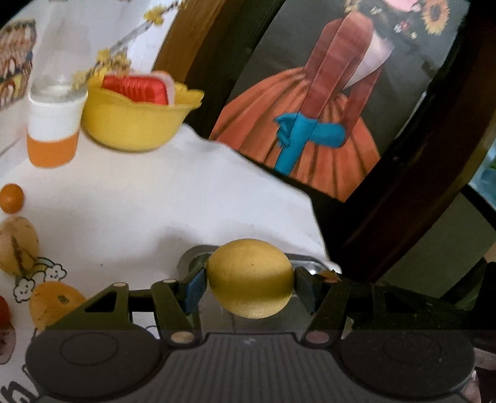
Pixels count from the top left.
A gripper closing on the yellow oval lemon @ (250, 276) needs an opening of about 52 mm.
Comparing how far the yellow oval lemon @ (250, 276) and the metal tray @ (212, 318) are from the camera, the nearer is the yellow oval lemon.
